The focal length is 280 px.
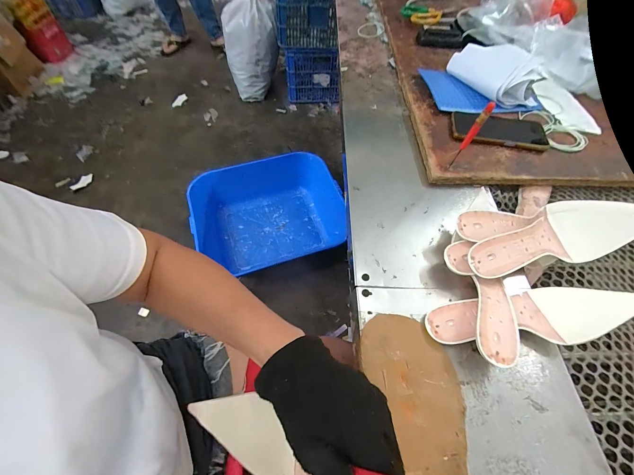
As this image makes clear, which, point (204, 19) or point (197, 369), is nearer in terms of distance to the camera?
point (197, 369)

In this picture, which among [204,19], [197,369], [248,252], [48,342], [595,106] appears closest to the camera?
[48,342]

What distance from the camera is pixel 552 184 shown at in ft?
1.542

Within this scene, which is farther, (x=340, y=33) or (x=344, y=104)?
(x=340, y=33)

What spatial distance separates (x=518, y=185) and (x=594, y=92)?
32.7 cm

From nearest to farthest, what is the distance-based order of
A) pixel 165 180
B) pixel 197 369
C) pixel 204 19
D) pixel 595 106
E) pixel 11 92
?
pixel 197 369, pixel 595 106, pixel 165 180, pixel 11 92, pixel 204 19

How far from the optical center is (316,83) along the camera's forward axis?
1675 mm

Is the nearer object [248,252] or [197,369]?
[197,369]

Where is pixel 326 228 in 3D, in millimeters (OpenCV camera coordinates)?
(44, -41, 1259)

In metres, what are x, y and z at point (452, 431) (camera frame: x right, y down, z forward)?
(0.138, 0.198, 0.286)

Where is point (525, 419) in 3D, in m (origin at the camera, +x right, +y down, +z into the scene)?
(0.219, 0.191, 0.295)

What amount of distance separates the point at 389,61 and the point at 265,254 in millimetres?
832

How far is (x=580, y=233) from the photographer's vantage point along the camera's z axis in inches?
14.46

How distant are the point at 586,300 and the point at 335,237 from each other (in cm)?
93.4

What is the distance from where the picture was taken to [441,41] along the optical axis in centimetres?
68.0

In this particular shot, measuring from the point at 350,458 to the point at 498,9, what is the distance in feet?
3.081

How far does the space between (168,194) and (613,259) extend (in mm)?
1609

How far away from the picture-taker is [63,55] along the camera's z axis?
5.963 ft

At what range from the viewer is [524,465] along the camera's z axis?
27.3 centimetres

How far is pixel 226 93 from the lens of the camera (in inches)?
69.75

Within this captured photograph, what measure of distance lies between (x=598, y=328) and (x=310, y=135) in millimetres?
1453

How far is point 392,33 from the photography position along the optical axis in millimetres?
713

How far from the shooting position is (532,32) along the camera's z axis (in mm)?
615
